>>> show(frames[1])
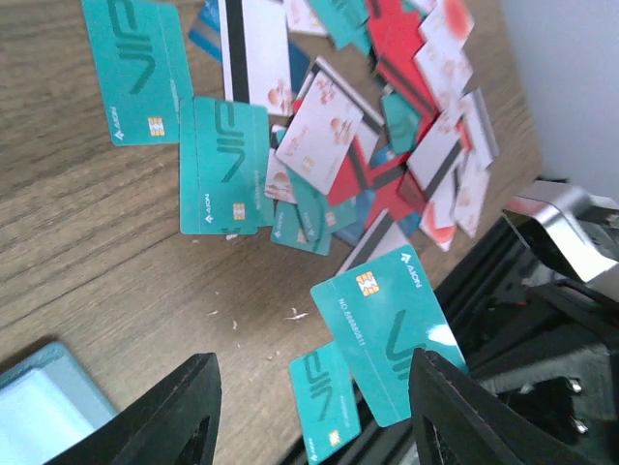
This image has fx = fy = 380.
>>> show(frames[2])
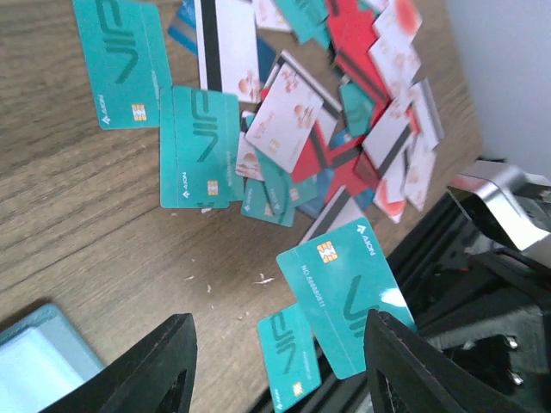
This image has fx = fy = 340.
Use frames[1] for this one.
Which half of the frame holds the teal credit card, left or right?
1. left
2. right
1.
